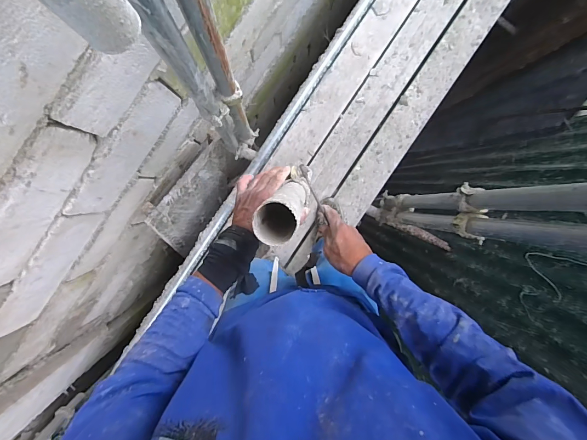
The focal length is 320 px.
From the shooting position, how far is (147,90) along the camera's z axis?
73.6cm

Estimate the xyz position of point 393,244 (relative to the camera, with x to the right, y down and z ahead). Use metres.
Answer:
(0.653, 0.156, 2.129)

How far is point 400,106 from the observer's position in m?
1.362

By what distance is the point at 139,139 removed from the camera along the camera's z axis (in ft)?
2.733

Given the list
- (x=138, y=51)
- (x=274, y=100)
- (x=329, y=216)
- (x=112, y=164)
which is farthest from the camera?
(x=274, y=100)

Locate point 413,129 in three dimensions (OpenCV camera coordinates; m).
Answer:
(0.513, -0.391, 1.369)

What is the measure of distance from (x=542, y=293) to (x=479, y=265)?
0.311 metres

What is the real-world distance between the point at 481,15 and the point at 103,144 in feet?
5.012

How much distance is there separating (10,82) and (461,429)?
25.62 inches

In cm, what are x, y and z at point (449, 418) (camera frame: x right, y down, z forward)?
(13.3, 16.9, 28.6)

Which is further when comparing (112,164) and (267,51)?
(267,51)

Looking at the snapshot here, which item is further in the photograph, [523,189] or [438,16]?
[438,16]

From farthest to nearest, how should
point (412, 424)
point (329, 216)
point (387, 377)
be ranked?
point (329, 216), point (387, 377), point (412, 424)

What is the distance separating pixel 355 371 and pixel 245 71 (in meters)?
1.234

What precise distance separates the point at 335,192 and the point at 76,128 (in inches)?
38.56

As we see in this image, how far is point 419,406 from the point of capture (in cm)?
29.0

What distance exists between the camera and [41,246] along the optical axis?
0.745 metres

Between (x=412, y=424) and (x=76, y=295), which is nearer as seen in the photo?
(x=412, y=424)

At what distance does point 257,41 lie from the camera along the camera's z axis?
3.879ft

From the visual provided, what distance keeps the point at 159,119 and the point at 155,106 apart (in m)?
0.069

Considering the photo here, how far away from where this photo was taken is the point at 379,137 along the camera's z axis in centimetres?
137.8

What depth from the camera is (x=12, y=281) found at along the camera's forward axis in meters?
0.727

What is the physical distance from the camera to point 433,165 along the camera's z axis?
2.118m
